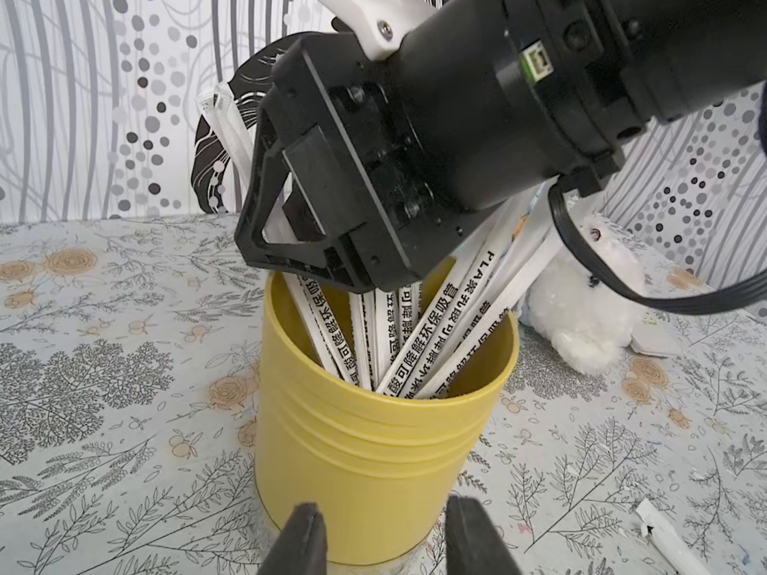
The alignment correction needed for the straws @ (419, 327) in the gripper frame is 2 cm right and 5 cm down.
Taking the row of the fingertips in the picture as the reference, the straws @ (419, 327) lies above it.
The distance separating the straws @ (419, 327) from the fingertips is 14 cm.
